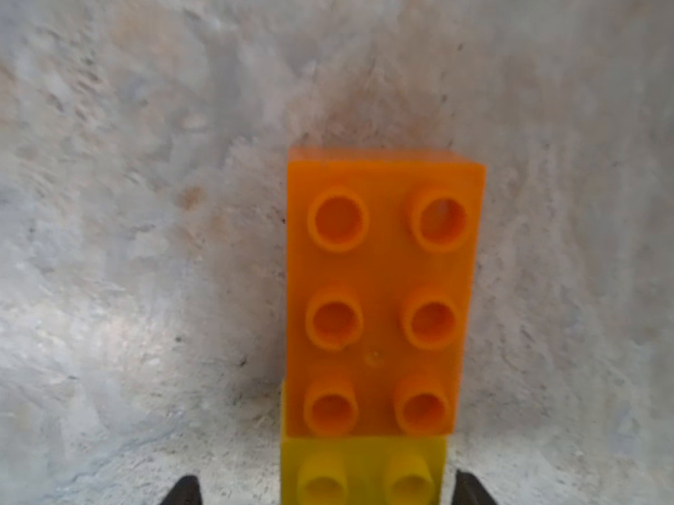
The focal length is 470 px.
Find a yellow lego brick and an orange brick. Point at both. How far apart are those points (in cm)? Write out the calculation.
Yellow lego brick: at (361, 485), depth ≈ 8.7 cm
Orange brick: at (379, 209), depth ≈ 7.4 cm
Difference in the image plane ≈ 4.8 cm
Depth difference = 8.7 - 7.4 = 1.3 cm
Total distance = sqrt(difference in the image plane^2 + depth difference^2) = sqrt(4.8^2 + 1.3^2) = 5.0 cm
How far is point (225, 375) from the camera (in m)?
0.105
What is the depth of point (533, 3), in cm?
8.8
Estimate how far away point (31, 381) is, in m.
0.102
